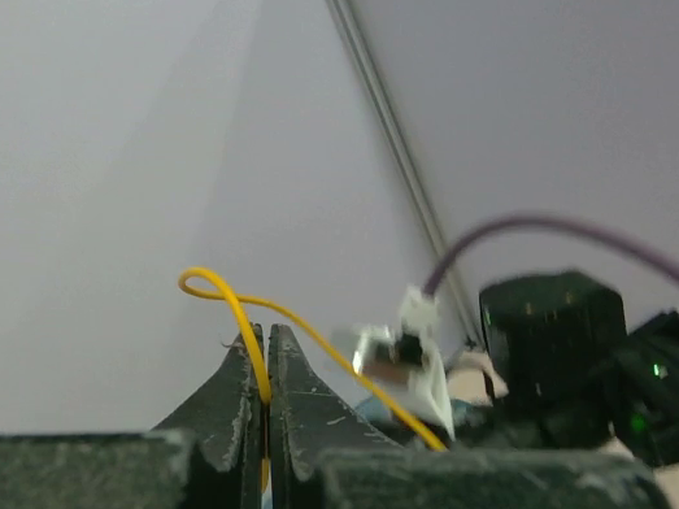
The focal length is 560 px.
<question>I want to know how far the surface at column 157, row 43 is from the camera.</question>
<answer>0.774 m</answer>
<question>Work out how far the surface at column 242, row 79 is from the camera's viewpoint.</question>
<answer>0.874 m</answer>
<question>Ranking the surface at column 175, row 295 and the surface at column 623, row 221 by distance from the camera, which comes out farther?</question>
<answer>the surface at column 623, row 221</answer>
<question>Is the distance from the camera to the surface at column 164, row 25 greater than the distance to the surface at column 492, row 152? Return a boolean.</question>
<answer>false</answer>
